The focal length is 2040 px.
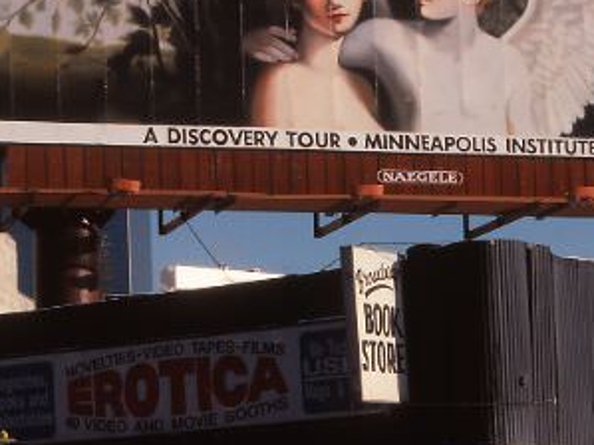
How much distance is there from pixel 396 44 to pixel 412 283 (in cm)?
1167

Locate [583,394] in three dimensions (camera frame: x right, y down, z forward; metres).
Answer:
(3.94, 2.36, 27.98)

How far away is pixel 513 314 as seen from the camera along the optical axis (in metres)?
27.4

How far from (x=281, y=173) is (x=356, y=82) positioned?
2.41 metres

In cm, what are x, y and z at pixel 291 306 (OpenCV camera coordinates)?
(-8, 120, 2904)

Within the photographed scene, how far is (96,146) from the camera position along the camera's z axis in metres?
36.5

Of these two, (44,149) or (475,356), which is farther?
(44,149)

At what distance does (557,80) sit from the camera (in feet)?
130

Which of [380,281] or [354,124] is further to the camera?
[354,124]

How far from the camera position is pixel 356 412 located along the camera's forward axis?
2816 centimetres

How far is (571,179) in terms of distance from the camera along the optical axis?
128 feet

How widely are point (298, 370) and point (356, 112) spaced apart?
1025cm

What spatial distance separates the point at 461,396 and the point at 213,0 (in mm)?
12822

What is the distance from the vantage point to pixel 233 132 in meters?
37.2

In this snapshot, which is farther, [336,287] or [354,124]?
[354,124]

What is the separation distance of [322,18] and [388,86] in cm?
176

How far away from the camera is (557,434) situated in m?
27.3

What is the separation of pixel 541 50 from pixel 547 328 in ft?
42.3

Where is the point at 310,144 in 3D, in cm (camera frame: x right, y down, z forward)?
(26, -144, 3768)

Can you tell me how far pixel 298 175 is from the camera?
37538mm

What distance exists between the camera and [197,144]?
121ft
